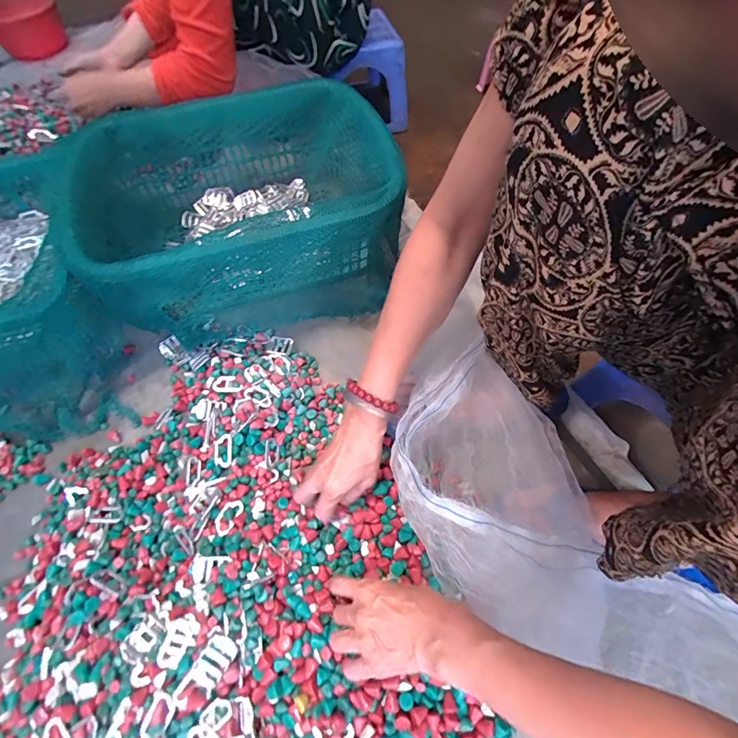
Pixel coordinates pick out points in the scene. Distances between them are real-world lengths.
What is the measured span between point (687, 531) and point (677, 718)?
11.9cm

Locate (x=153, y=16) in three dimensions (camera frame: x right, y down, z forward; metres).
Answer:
(-0.421, -0.687, 0.786)

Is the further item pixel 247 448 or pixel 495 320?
pixel 247 448

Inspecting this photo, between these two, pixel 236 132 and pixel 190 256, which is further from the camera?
pixel 236 132

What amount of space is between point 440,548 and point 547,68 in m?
0.358

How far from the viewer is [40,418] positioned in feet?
1.734

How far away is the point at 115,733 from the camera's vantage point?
1.193 ft

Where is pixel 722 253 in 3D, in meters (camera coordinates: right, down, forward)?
(0.174, -0.057, 0.198)

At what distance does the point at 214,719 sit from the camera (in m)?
0.371

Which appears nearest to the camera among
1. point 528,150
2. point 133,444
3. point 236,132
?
point 528,150

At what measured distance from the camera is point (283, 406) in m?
0.543

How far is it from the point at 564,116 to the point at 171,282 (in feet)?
1.560

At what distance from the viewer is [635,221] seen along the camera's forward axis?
0.193 metres

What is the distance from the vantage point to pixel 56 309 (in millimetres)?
493

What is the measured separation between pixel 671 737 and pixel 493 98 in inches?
15.66

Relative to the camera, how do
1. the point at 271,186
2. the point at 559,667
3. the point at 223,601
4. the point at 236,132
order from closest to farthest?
the point at 559,667 → the point at 223,601 → the point at 236,132 → the point at 271,186

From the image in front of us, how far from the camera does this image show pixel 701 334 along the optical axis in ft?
1.069

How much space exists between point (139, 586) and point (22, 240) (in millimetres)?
572

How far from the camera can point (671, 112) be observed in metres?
0.162

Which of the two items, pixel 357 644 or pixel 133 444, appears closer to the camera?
pixel 357 644

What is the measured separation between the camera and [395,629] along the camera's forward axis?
34.5 cm

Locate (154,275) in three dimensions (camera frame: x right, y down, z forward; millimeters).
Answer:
(-260, -113, 489)

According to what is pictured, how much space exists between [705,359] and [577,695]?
0.942 feet
